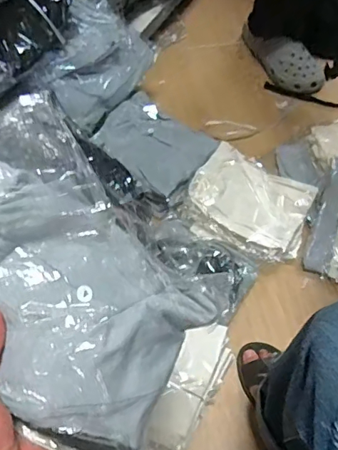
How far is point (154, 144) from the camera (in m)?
0.985
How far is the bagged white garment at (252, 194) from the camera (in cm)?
99.6
